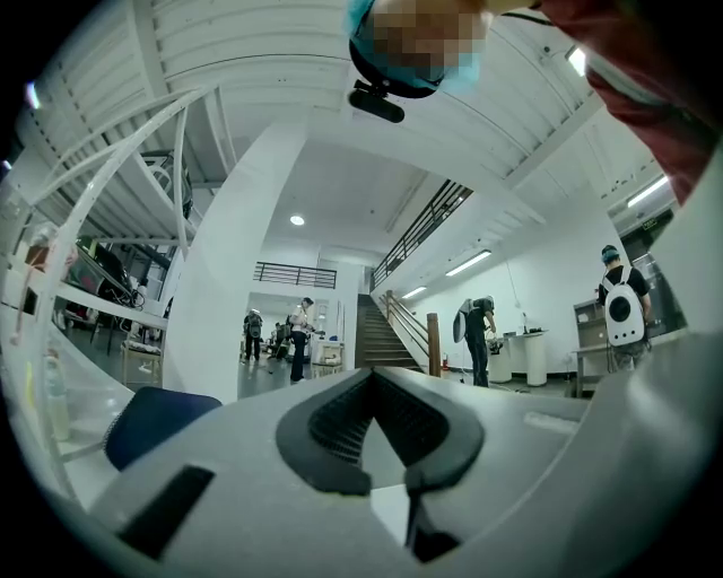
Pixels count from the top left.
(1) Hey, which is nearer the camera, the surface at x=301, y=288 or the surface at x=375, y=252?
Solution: the surface at x=301, y=288
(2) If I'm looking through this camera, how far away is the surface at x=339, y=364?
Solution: around 2.46 m
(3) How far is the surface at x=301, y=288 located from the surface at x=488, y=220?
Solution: around 5.07 m
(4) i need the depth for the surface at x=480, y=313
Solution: around 2.25 m
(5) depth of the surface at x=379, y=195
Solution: around 4.73 m
